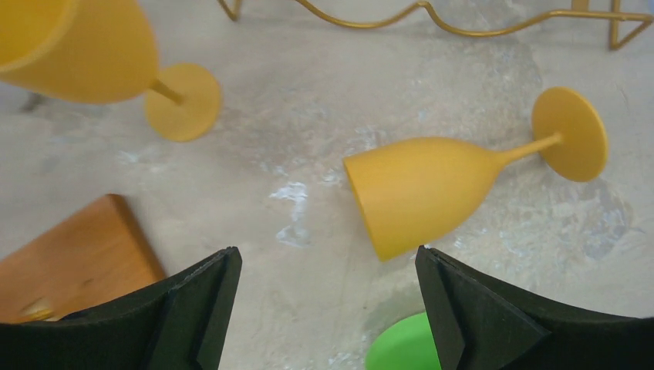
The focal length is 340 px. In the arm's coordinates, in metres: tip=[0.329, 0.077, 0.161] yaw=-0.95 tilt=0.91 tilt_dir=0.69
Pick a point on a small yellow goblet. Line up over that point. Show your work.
Small yellow goblet: pixel (423, 177)
Where the gripper would land: (347, 235)
Offset right in the picture ≈ 0.053 m
Offset up in the picture ≈ 0.040 m
Picture right, in the arm's axes = (cos(yaw), sin(yaw)) = (cos(-0.95), sin(-0.95)) = (0.582, -0.813)
Picture up, in the arm's axes = (-sin(yaw), cos(yaw)) = (0.813, 0.582)
Move = offset right × picture right + offset up × picture up = 0.053 × (0.582, -0.813) + 0.040 × (0.813, 0.582) = (0.063, -0.020) m
Target = tip + move = (0.329, 0.077) + (0.063, -0.020) = (0.392, 0.057) m
Length of the move = √(0.063² + (-0.020)²) = 0.066 m
Lined up before the move (within 0.02 m)? 0.066 ≥ 0.02, so no
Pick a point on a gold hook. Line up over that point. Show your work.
Gold hook: pixel (234, 15)
Where the gripper would land: (347, 235)
Offset right in the picture ≈ -0.103 m
Offset up in the picture ≈ 0.204 m
Picture right, in the arm's axes = (cos(yaw), sin(yaw)) = (cos(-0.95), sin(-0.95)) = (0.582, -0.813)
Picture up, in the arm's axes = (-sin(yaw), cos(yaw)) = (0.813, 0.582)
Move = offset right × picture right + offset up × picture up = -0.103 × (0.582, -0.813) + 0.204 × (0.813, 0.582) = (0.106, 0.202) m
Target = tip + move = (0.329, 0.077) + (0.106, 0.202) = (0.435, 0.279) m
Length of the move = √(0.106² + 0.202²) = 0.228 m
Lined up before the move (within 0.02 m)? 0.228 ≥ 0.02, so no
